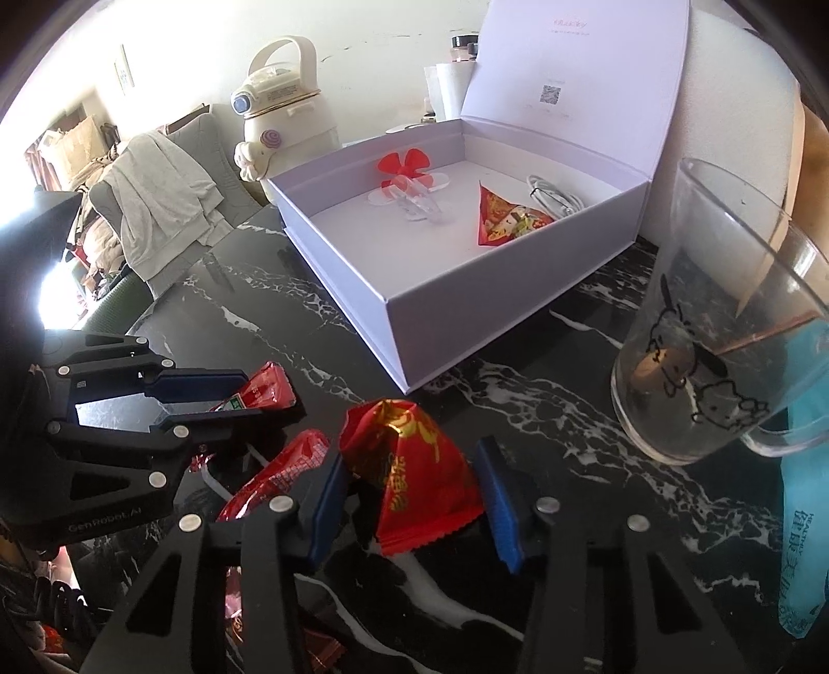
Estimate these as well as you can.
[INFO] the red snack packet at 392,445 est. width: 3.3cm
